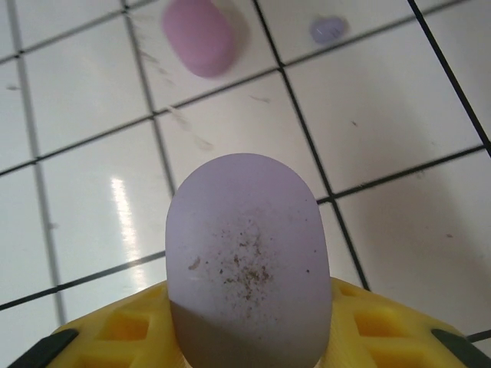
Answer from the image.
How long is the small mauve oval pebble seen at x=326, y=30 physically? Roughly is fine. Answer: 1 inch
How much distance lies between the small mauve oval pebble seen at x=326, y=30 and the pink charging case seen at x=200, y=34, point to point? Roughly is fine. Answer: 3 inches
